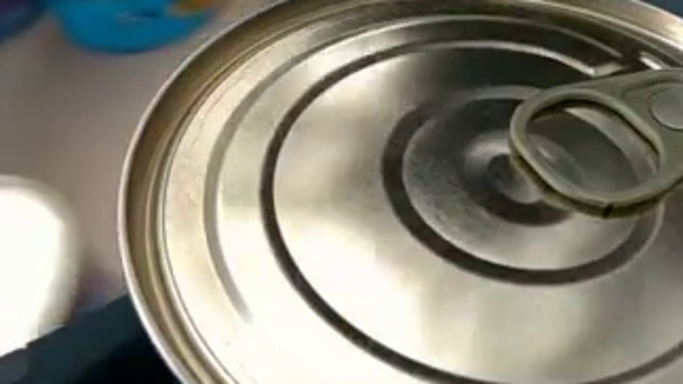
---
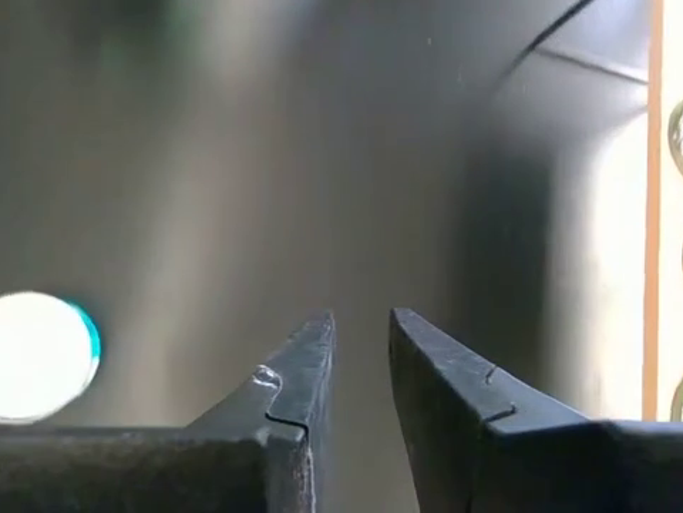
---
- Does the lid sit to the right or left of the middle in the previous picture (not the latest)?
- right
